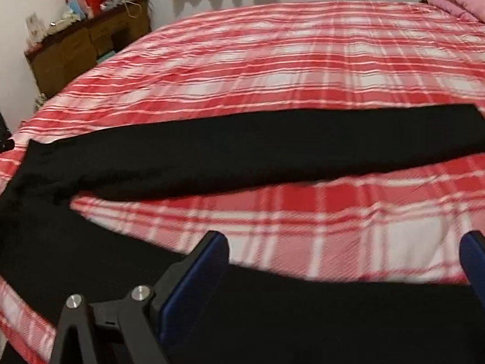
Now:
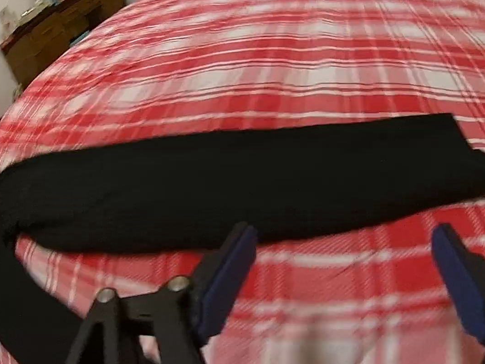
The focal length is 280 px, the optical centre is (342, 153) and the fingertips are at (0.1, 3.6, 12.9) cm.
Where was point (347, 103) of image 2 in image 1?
[396, 97]
